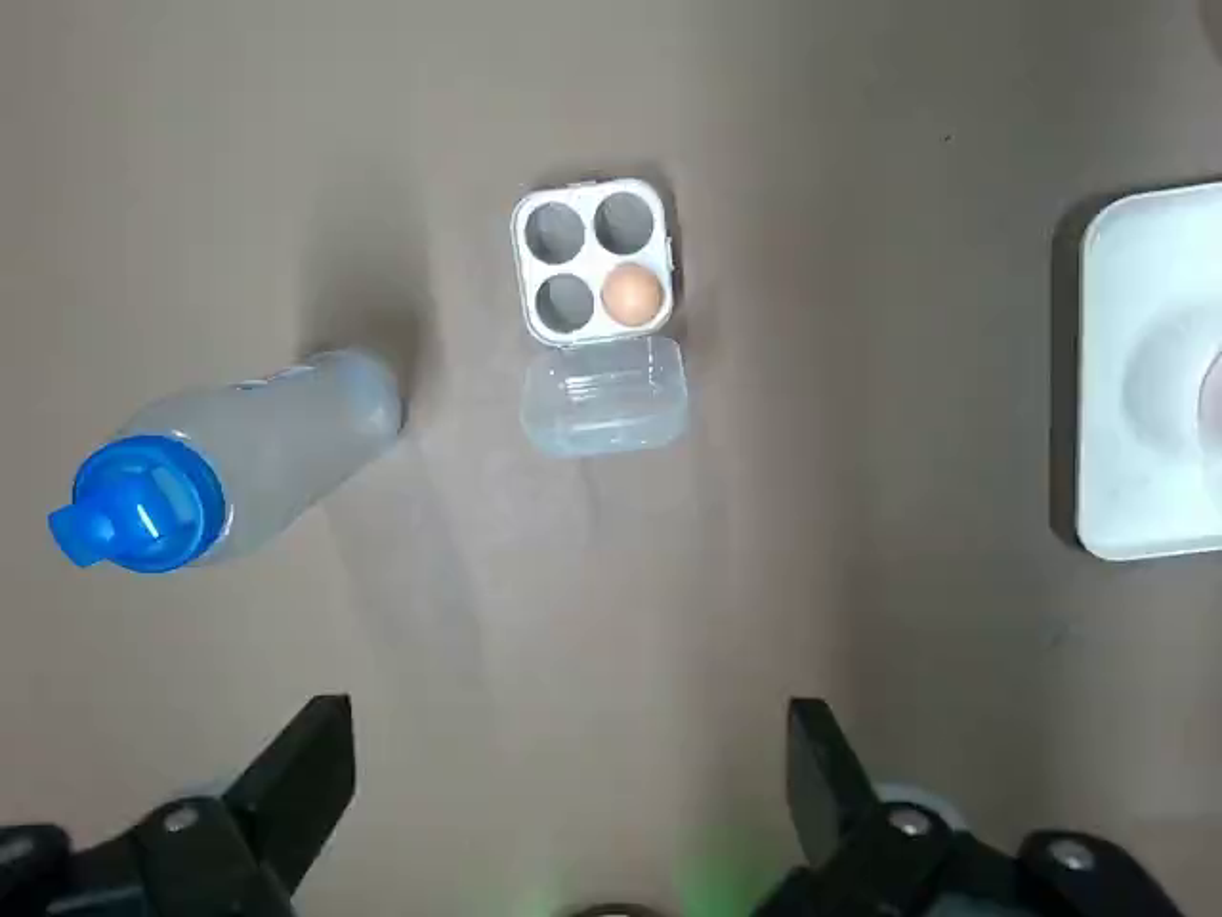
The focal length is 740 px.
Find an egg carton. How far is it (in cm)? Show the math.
Pixel: (592, 228)
Edges: (583, 184), (606, 341)
Size in the image = sqrt((606 - 583)^2 + (341 - 184)^2) = 159 px
Physical size: about 10.3 cm
Distance = focal length * physical size / size in the image = 740 * 10.3 / 159 = 47.9 cm
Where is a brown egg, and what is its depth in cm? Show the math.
Pixel: (631, 287)
Edges: (611, 273), (654, 316)
Size in the image = sqrt((654 - 611)^2 + (316 - 273)^2) = 61 px
Physical size: about 4.0 cm
Distance = focal length * physical size / size in the image = 740 * 4.0 / 61 = 48.5 cm
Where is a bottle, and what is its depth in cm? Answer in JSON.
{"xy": [210, 472], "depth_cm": 33.1}
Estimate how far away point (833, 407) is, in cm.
54.9
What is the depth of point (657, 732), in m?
0.62
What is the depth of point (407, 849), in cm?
66.0
